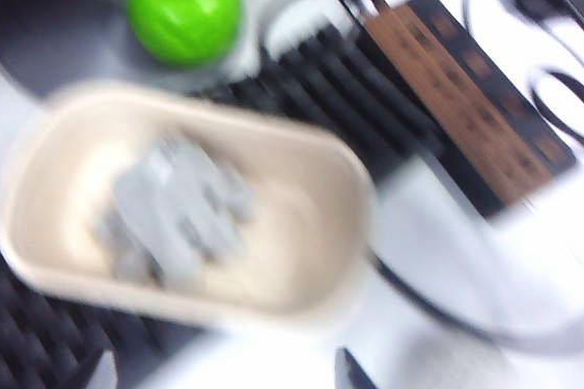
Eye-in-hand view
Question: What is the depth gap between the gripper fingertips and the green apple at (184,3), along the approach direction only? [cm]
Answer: 25.2 cm

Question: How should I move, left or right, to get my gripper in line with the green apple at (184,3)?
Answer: left

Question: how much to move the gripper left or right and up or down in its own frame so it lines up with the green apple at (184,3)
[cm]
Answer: left by 4.7 cm, then up by 2.3 cm

